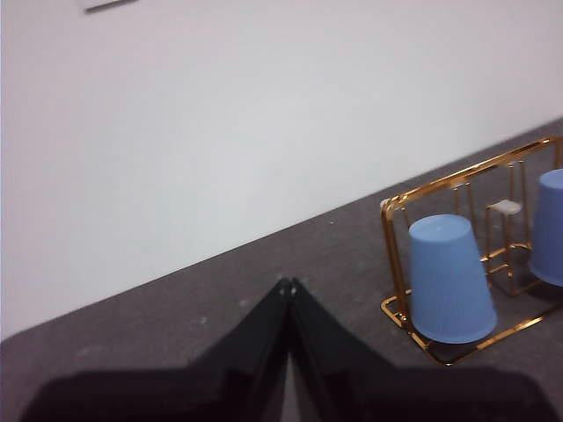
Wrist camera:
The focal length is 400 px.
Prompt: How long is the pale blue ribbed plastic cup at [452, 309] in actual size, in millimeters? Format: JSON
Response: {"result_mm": 125}

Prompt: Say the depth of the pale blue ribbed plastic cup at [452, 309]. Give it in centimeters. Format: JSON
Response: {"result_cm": 37.6}

